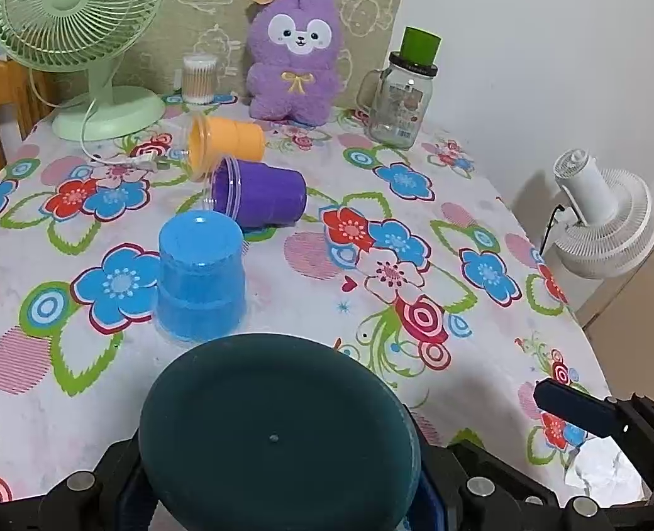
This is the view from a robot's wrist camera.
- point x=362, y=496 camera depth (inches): 2.7
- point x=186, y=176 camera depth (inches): 15.9
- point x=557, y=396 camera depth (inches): 7.2
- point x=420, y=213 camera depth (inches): 17.8
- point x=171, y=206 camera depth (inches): 14.3
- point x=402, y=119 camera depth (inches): 21.0
